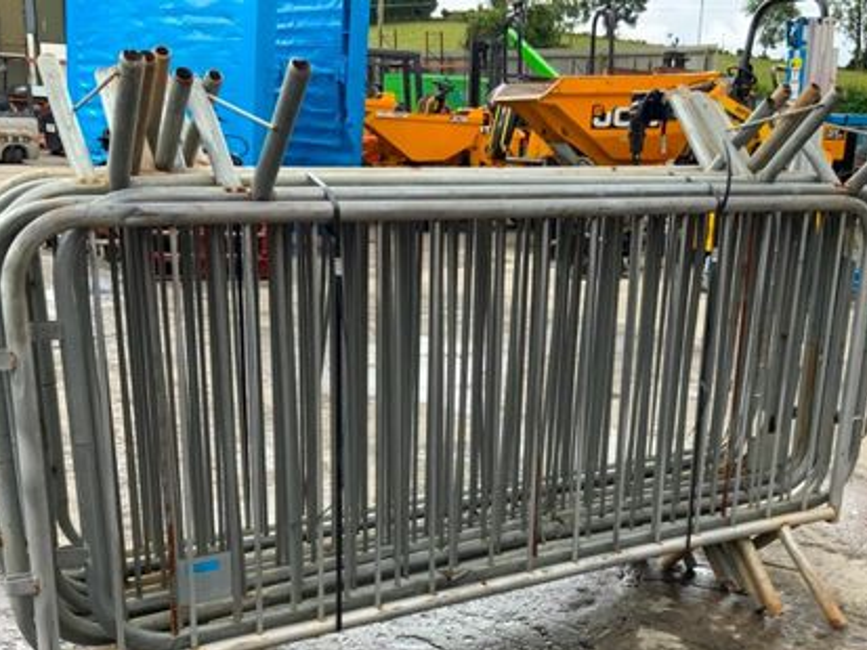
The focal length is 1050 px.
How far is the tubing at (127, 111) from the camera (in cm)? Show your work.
Opposite edges: (130, 50), (120, 189)
Real span ≈ 24.2 cm
Apparent span = sqrt((130 - 120)^2 + (189 - 50)^2) = 139 px
Distance from the camera = focal length * real span / apparent span = 1050 * 24.2 / 139 = 182.8 cm
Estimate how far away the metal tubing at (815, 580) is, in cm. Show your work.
Opposite edges: (782, 527), (842, 629)
Real span ≈ 34.0 cm
Apparent span = sqrt((842 - 782)^2 + (629 - 527)^2) = 118 px
Distance from the camera = focal length * real span / apparent span = 1050 * 34.0 / 118 = 302.5 cm
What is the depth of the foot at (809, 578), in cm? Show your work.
Opposite edges: (782, 528), (842, 629)
Real span ≈ 33.8 cm
Apparent span = sqrt((842 - 782)^2 + (629 - 528)^2) = 117 px
Distance from the camera = focal length * real span / apparent span = 1050 * 33.8 / 117 = 303.3 cm
